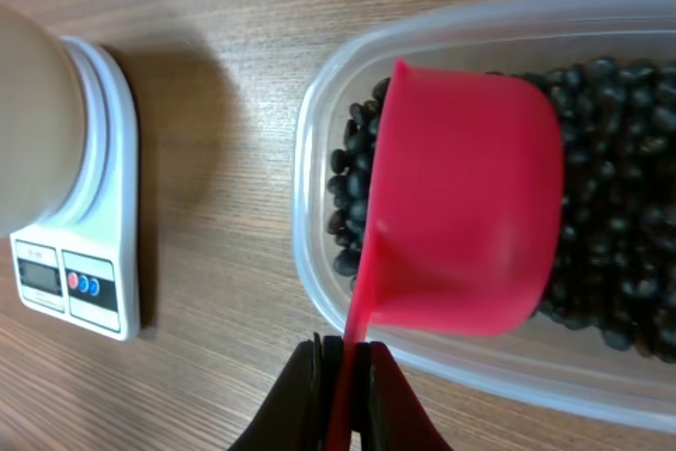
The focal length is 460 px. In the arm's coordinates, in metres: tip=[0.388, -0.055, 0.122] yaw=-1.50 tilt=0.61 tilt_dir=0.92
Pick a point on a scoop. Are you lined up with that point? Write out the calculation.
Scoop: at (478, 259)
Spot straight below the gripper: (342, 364)
Offset right in the picture ~ 0.018 m
Offset up in the picture ~ 0.017 m
Picture right, in the arm's axes = (cos(yaw), sin(yaw)) = (cos(-1.50), sin(-1.50)) = (0.071, -0.997)
Picture up, in the arm's axes = (-sin(yaw), cos(yaw)) = (0.997, 0.071)
Move = offset right * picture right + offset up * picture up = 0.018 * (0.071, -0.997) + 0.017 * (0.997, 0.071) = (0.018, -0.017) m
Goal = tip + move = (0.388, -0.055) + (0.018, -0.017) = (0.406, -0.072) m
Distance to move = sqrt(0.018**2 + (-0.017)**2) = 0.025 m
Lined up (within 0.02 m)? 0.025 >= 0.02, so no
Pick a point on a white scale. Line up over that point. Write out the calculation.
White scale: at (72, 249)
Spot straight below the gripper: (342, 364)
Offset right in the picture ~ -0.297 m
Offset up in the picture ~ -0.016 m (measured in the arm's xy plane; from this camera angle, the point appears above the landing spot)
Picture right, in the arm's axes = (cos(yaw), sin(yaw)) = (cos(-1.50), sin(-1.50)) = (0.071, -0.997)
Picture up, in the arm's axes = (-sin(yaw), cos(yaw)) = (0.997, 0.071)
Move = offset right * picture right + offset up * picture up = -0.297 * (0.071, -0.997) + (-0.016) * (0.997, 0.071) = (-0.037, 0.295) m
Goal = tip + move = (0.388, -0.055) + (-0.037, 0.295) = (0.351, 0.240) m
Distance to move = sqrt((-0.037)**2 + 0.295**2) = 0.297 m
Lined up to begin with (within 0.02 m)? 0.297 >= 0.02, so no
